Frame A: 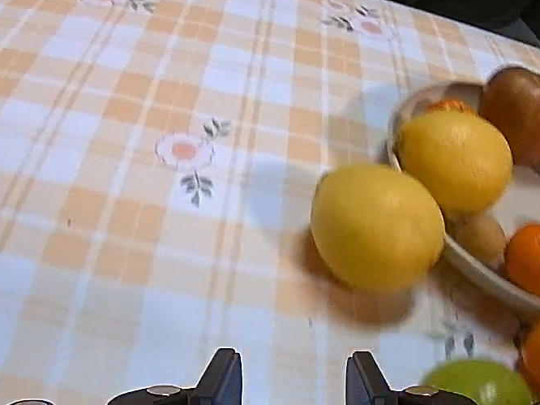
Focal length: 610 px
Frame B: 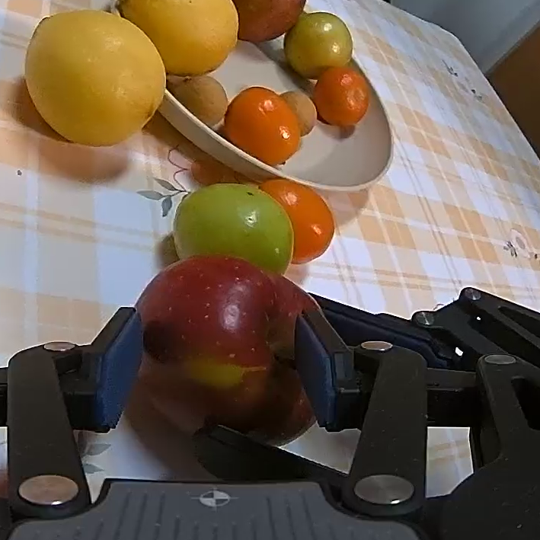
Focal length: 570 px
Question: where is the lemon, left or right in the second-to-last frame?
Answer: Right.

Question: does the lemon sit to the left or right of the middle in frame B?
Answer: Left.

